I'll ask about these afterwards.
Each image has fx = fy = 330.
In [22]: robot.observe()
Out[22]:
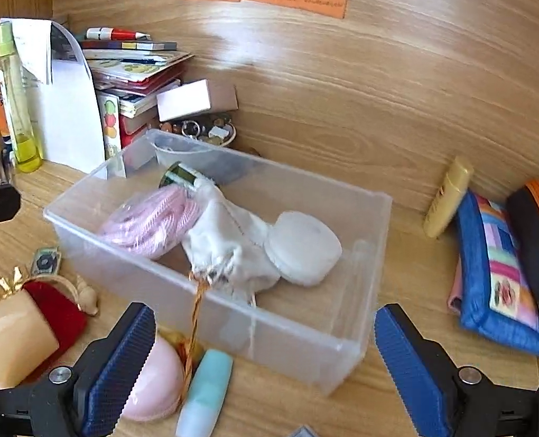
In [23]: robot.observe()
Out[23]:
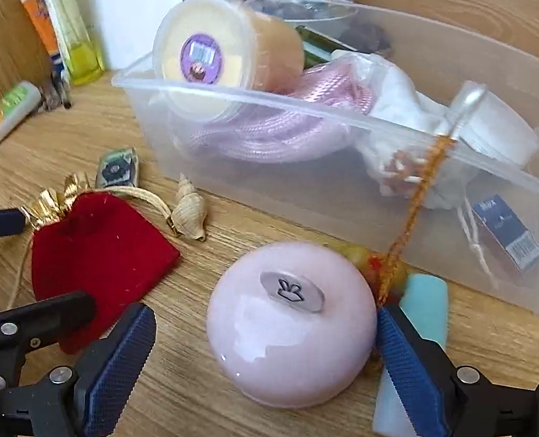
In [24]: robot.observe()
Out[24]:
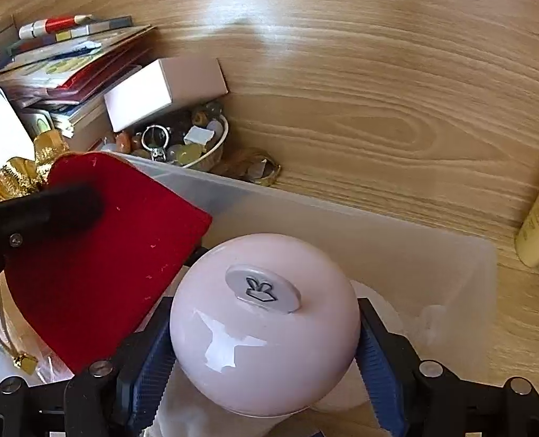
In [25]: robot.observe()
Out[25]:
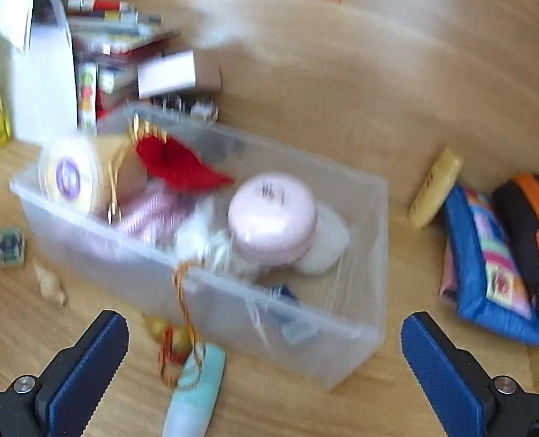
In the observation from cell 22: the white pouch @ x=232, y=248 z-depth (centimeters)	23.2
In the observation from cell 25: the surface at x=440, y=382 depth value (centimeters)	7.3
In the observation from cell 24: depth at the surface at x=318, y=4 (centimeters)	18.8
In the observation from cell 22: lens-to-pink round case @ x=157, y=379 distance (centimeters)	17.2
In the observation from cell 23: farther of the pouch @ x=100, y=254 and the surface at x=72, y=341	pouch @ x=100, y=254
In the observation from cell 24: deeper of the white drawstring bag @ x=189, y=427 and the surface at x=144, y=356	white drawstring bag @ x=189, y=427
